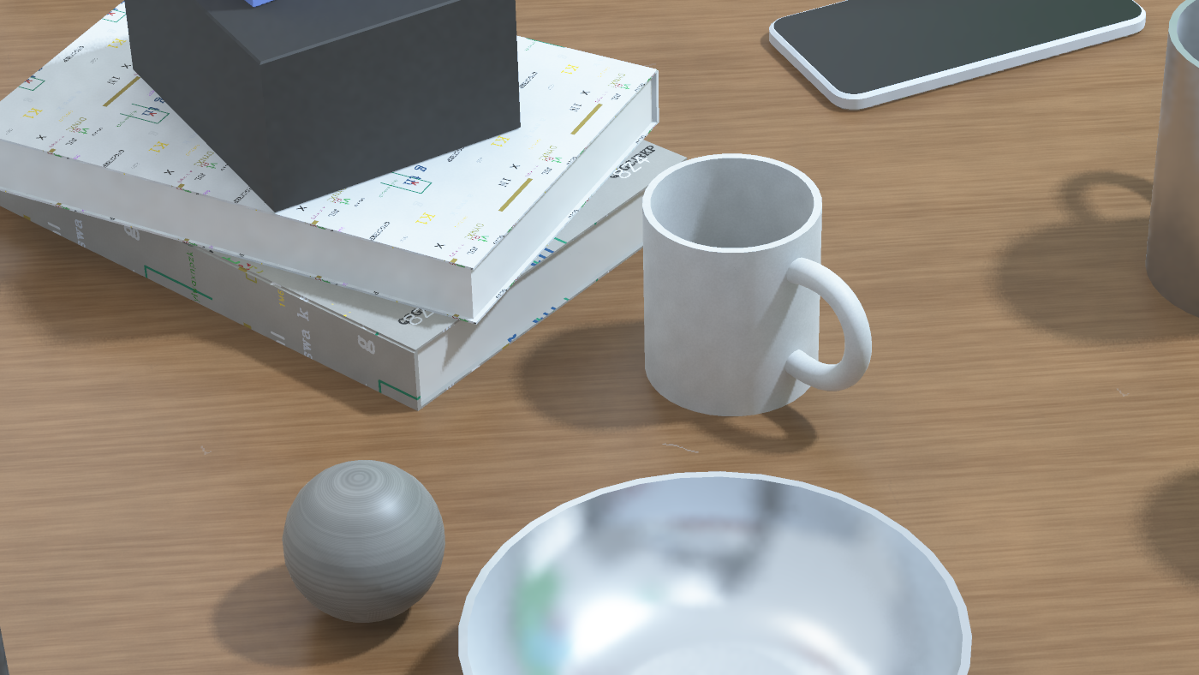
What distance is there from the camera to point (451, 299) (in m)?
1.19

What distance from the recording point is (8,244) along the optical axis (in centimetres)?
128.6

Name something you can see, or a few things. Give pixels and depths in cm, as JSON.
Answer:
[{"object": "ball", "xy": [363, 540], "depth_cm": 105.4}, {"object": "mug", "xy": [743, 298], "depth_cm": 114.9}]

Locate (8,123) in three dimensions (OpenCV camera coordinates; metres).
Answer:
(-0.239, -0.086, 1.259)

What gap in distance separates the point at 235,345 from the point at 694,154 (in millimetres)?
227

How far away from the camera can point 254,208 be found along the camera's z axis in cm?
120.5

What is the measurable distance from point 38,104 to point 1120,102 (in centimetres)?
46.4

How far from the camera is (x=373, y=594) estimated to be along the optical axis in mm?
1060

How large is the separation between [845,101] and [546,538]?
0.35 meters

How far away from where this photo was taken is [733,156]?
1.19 metres

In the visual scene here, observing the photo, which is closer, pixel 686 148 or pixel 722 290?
pixel 722 290

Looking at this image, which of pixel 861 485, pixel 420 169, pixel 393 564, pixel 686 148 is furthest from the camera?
pixel 686 148

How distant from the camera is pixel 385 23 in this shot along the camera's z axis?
1.19 metres

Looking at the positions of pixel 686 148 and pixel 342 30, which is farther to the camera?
pixel 686 148

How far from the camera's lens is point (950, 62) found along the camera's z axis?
1371 millimetres

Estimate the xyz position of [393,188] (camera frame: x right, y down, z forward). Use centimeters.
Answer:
(-8.0, -5.8, 121.4)

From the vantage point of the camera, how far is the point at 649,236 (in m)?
1.16

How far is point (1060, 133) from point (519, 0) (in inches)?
10.44
